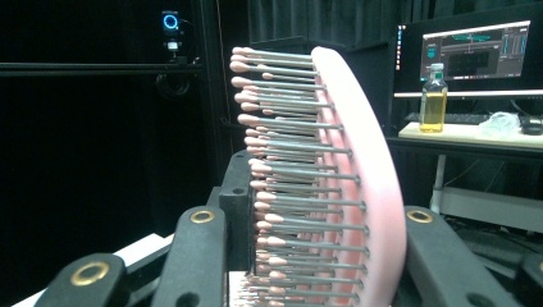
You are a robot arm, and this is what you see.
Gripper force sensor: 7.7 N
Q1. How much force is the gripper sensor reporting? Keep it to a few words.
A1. 7.7 N

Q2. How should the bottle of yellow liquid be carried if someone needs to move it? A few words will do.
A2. Upright, with a firm grip

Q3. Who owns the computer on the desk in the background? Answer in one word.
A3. Unknown

Q4. closest to cam between the monitor at x=474, y=51 and the spot at pixel x=260, y=37?
A4. the monitor at x=474, y=51

Q5. Say the depth of the spot at pixel x=200, y=102.
A5. 1.37 meters

Q6. If I'm looking through this camera, how far away is the spot at pixel x=484, y=155?
A6. 0.81 meters

Q7. Hey, which is nearer the camera, the spot at pixel x=283, y=26 or the spot at pixel x=242, y=31?
A7. the spot at pixel x=242, y=31

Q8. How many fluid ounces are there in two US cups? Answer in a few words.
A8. 16 fluid ounces

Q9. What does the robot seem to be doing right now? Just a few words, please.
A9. Gripping a hairbrush

